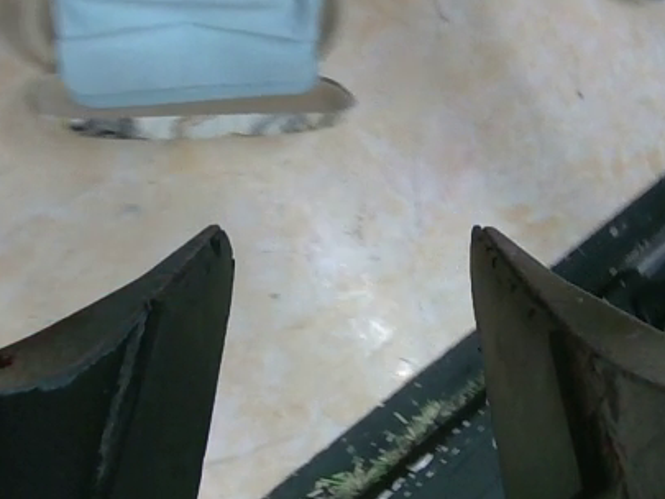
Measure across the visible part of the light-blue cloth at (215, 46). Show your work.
Real size ≈ 13.5 cm
Opposite edges: (57, 43), (316, 49)
Size in the image = sqrt((316 - 57)^2 + (49 - 43)^2) = 259 px
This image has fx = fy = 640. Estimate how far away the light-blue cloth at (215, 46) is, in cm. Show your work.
Depth = focal length * real size / size in the image = 640 * 13.5 / 259 = 33.4 cm
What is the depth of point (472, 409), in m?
0.40
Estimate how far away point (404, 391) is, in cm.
38.2
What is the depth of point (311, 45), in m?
0.36
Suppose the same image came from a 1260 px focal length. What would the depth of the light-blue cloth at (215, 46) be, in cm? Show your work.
Depth = focal length * real size / size in the image = 1260 * 13.5 / 259 = 65.7 cm
